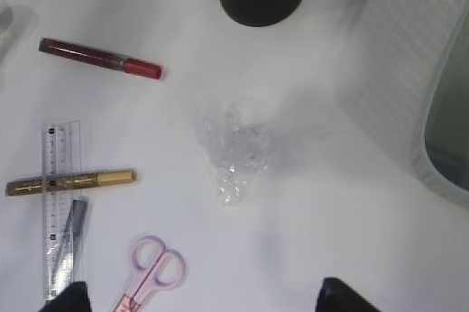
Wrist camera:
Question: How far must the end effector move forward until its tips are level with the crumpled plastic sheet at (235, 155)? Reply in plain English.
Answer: The fingertips would come level with the crumpled plastic sheet at (235, 155) after a forward move of 271 millimeters.

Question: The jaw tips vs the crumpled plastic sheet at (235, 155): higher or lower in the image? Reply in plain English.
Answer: The jaw tips are lower in the image.

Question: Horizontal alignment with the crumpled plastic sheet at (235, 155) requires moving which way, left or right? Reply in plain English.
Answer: From the hand's current position, the crumpled plastic sheet at (235, 155) is to the right.

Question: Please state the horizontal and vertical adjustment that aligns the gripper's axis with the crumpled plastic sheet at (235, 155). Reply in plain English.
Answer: In the tool frame, pointing the fingers straight at the crumpled plastic sheet at (235, 155) calls for a shift of 36 millimeters right and 53 millimeters down.

